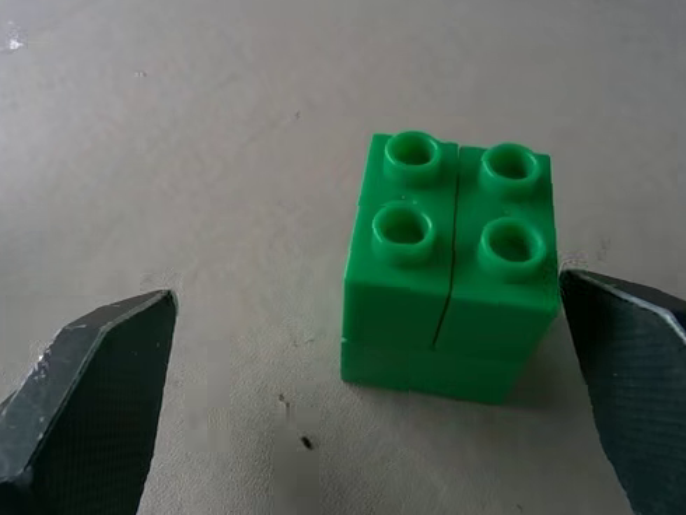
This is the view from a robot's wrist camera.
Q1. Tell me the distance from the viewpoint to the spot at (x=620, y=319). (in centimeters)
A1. 8

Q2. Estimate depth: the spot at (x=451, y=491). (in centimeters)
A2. 10

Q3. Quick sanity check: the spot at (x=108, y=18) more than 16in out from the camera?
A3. No.

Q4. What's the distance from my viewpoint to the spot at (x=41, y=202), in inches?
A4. 6

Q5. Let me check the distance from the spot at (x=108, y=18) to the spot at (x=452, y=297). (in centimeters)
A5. 18

